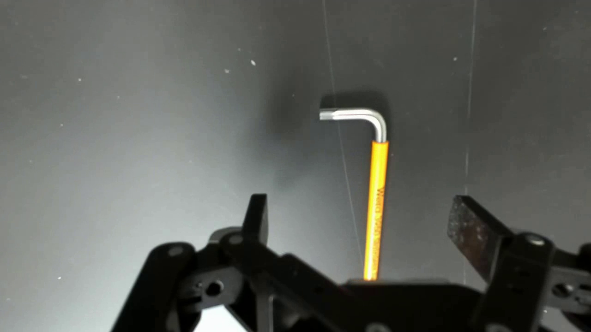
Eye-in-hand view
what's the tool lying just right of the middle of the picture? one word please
wrench
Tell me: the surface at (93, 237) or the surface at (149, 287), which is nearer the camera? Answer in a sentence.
Between the surface at (93, 237) and the surface at (149, 287), the one closer to the camera is the surface at (149, 287).
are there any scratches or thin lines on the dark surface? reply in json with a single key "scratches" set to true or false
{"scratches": true}
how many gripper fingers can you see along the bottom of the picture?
there are two gripper fingers.
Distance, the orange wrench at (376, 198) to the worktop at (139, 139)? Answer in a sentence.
The 3D distance between the orange wrench at (376, 198) and the worktop at (139, 139) comes to 12.7 cm.
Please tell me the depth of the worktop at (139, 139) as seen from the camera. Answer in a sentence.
The camera sees the worktop at (139, 139) at a depth of 17.0 cm.
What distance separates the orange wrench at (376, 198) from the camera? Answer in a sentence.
In camera coordinates, the orange wrench at (376, 198) has a depth of 18.3 cm.
